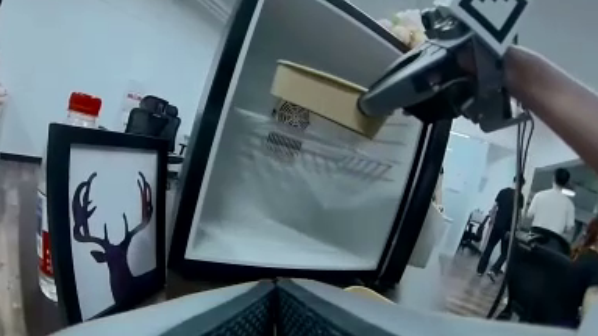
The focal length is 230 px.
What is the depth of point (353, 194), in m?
0.552
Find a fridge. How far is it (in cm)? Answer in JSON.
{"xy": [306, 158], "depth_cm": 58.6}
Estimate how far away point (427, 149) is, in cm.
42.4
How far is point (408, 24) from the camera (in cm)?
40.0
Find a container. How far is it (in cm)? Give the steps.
Position in the image: (322, 97)
Edge pixels: (320, 116), (337, 77)
Size in pixels = √((337 − 320)² + (116 − 77)²) = 43 px
Physical size ≈ 5.0 cm
Depth = focal length × physical size ÷ size in pixels = 230 × 5.0 ÷ 43 = 26.7 cm
